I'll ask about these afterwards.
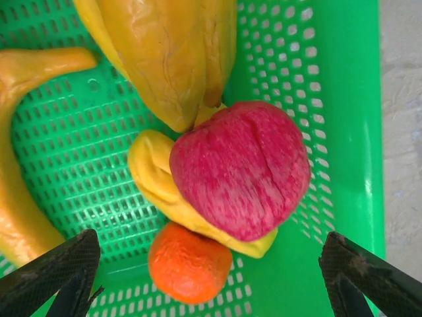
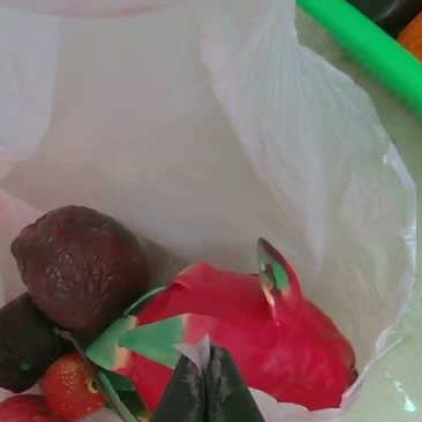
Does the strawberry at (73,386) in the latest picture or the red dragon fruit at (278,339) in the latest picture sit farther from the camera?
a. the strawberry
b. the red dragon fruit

a

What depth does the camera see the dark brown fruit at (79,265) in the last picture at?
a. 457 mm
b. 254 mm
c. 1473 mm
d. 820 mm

b

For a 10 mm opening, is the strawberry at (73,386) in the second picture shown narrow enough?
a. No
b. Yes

a

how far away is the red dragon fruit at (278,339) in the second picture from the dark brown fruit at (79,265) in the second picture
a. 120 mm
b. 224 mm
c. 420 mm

a

